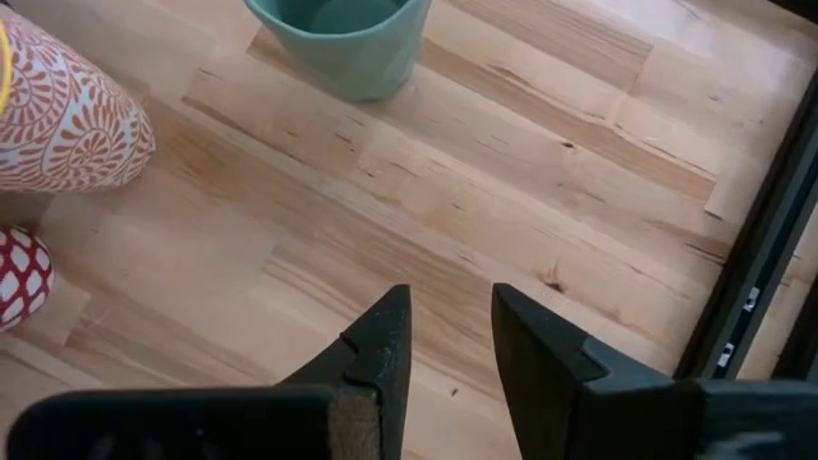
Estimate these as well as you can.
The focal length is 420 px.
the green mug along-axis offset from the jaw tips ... 9 cm
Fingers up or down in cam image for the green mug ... up
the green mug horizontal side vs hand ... left
